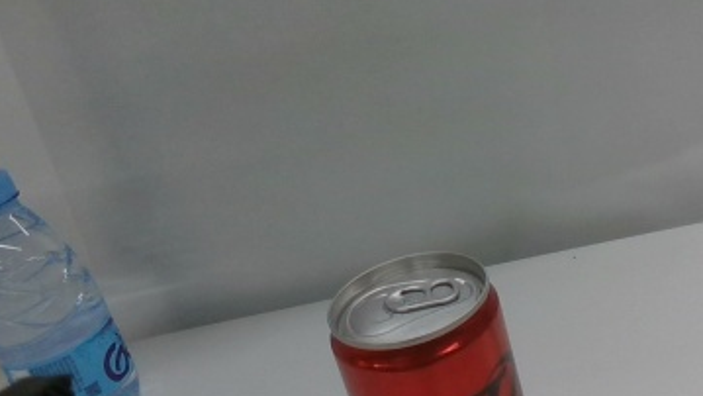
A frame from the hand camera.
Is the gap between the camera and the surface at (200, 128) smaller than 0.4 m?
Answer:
no
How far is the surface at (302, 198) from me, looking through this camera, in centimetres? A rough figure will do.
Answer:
~61 cm
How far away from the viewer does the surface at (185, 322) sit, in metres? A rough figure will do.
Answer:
~0.66 m
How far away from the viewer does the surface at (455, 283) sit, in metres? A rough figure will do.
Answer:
~0.28 m
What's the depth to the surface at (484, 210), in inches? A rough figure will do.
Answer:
~24 in
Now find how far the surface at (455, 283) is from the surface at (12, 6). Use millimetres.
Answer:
~396 mm
